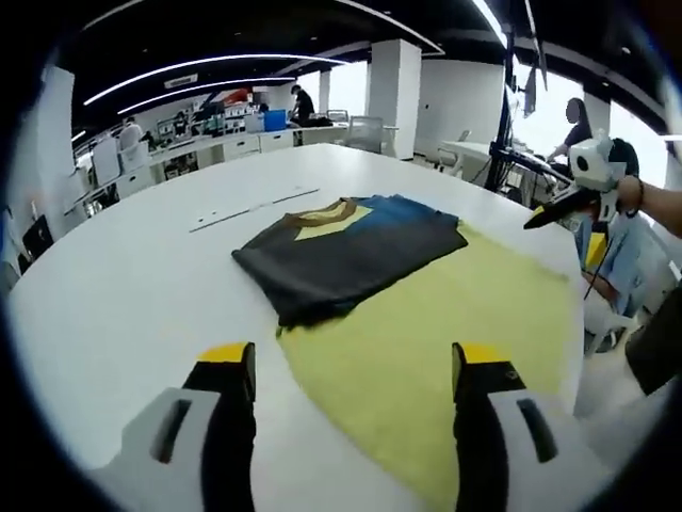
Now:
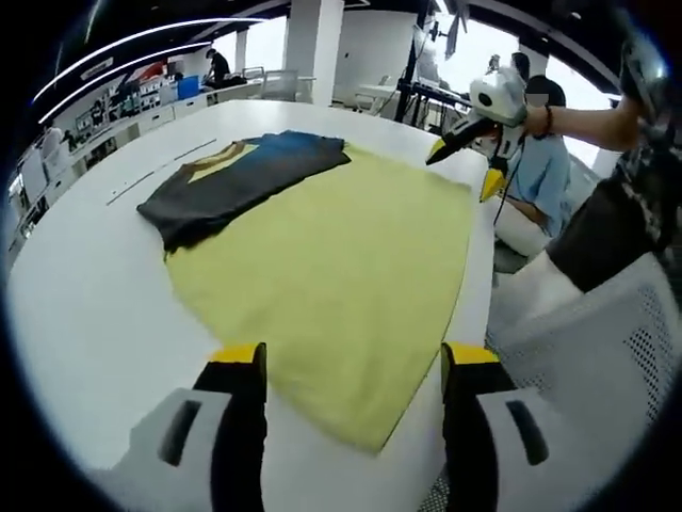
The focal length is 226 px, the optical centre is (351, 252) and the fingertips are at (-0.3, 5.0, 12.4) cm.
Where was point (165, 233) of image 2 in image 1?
[280, 304]
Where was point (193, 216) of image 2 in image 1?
[313, 291]
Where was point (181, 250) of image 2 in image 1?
[300, 329]
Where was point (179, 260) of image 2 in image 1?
[298, 341]
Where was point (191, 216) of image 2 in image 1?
[310, 290]
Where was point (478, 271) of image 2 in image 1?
[573, 363]
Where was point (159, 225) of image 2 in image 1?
[265, 287]
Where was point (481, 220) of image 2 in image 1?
[580, 316]
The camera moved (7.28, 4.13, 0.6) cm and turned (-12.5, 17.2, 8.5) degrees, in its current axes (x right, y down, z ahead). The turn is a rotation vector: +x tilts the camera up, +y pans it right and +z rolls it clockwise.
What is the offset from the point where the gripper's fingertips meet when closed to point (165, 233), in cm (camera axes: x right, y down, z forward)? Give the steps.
Match in image 1: (280, 304)
Lens distortion: too large to triangulate
Depth ≈ 18.3 cm
Right of the camera ≈ -20.2 cm
Down from the camera ≈ -2.1 cm
From the fingertips = (right, down, depth) − fingertips = (-20.2, -2.1, 18.3) − (-0.3, 5.0, 12.4) = (-19.9, -7.1, 5.9) cm
Is that point where the fingertips would close? no
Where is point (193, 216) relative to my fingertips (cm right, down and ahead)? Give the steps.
Match in image 1: (313, 291)
Lens distortion: too large to triangulate
Depth ≈ 19.9 cm
Right of the camera ≈ -17.1 cm
Down from the camera ≈ -4.0 cm
From the fingertips = (right, down, depth) − fingertips = (-17.1, -4.0, 19.9) − (-0.3, 5.0, 12.4) = (-16.8, -9.0, 7.5) cm
Is that point where the fingertips would close? no
